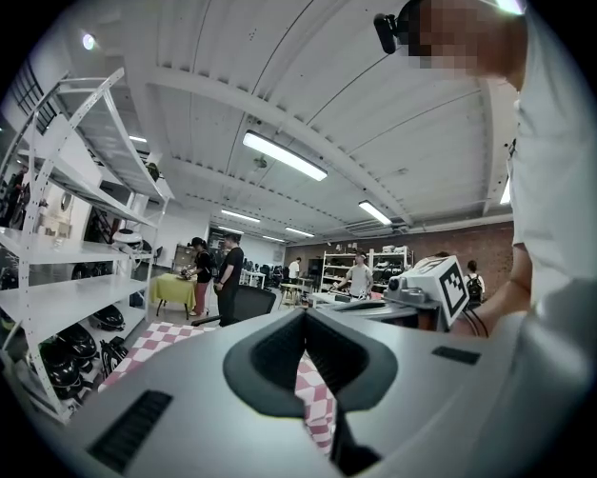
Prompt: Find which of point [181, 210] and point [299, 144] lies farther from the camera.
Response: Point [181, 210].

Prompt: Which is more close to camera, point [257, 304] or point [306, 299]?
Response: Point [257, 304].

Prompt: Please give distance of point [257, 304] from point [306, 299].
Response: 13 ft.

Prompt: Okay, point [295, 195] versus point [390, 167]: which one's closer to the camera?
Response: Point [390, 167].

